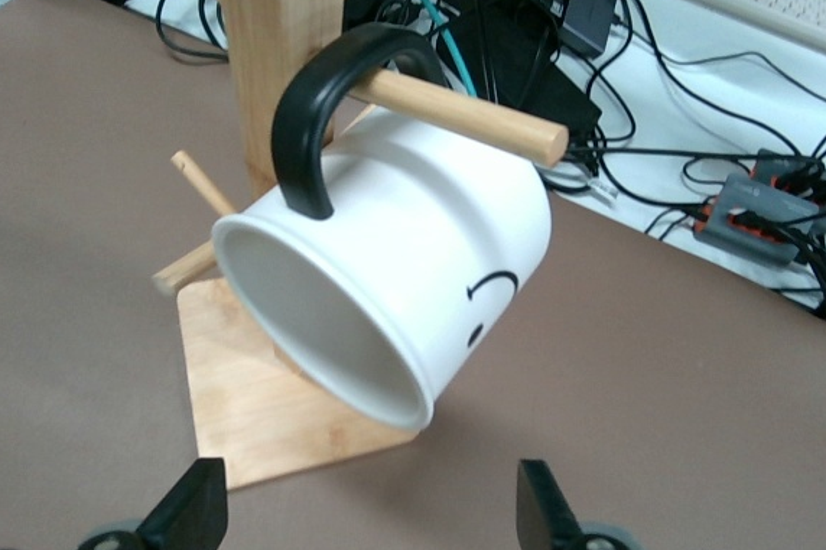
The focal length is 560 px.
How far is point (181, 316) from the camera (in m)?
0.43
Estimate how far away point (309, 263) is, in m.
0.15
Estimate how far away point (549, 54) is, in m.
0.60
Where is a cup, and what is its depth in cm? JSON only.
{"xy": [380, 263], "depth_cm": 15.5}
